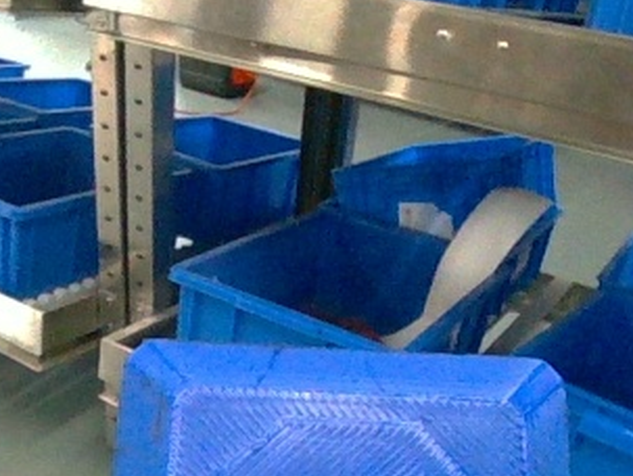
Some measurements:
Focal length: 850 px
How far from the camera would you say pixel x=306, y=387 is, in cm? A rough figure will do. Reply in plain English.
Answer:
Close to 8 cm.
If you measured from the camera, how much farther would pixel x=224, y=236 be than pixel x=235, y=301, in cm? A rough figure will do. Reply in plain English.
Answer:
About 66 cm further away.
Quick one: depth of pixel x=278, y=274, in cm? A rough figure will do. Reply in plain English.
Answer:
I'd estimate 139 cm.
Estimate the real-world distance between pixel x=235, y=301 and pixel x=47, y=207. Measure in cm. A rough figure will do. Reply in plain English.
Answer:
About 40 cm, straight-line.
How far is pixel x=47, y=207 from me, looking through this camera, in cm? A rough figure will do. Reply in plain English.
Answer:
Looks like 129 cm.
